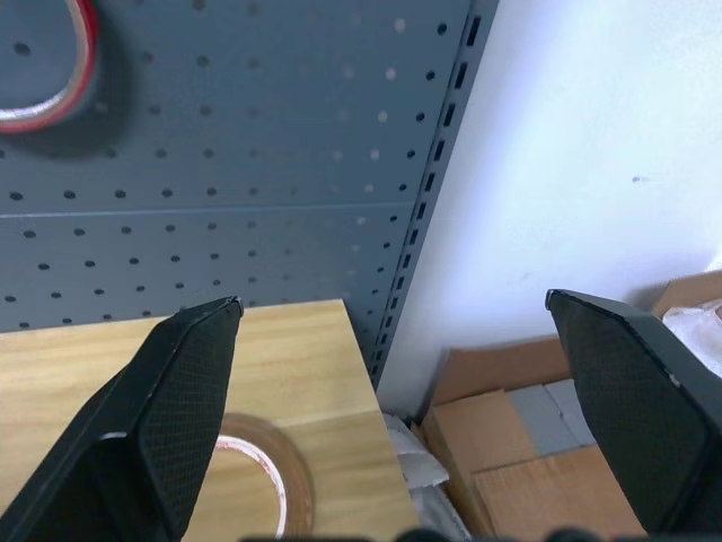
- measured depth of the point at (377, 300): 15.9 in.
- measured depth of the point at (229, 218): 11.4 in.
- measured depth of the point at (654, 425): 2.7 in.
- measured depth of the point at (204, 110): 9.1 in.
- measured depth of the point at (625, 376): 3.0 in.
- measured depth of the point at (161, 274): 12.2 in.
